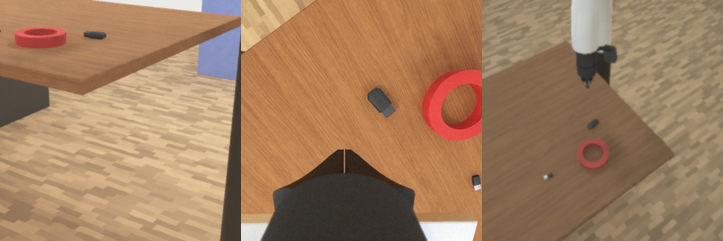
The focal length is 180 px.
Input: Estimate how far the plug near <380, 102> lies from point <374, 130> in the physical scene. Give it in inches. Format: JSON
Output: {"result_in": 2.2}
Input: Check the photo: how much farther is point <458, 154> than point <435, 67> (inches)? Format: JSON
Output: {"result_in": 2.2}
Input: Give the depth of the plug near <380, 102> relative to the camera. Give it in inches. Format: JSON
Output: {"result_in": 11.3}
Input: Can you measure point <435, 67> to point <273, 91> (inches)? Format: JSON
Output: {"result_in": 10.4}
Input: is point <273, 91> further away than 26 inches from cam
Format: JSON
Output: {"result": false}
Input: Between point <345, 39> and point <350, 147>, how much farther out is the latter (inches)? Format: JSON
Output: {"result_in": 2.2}
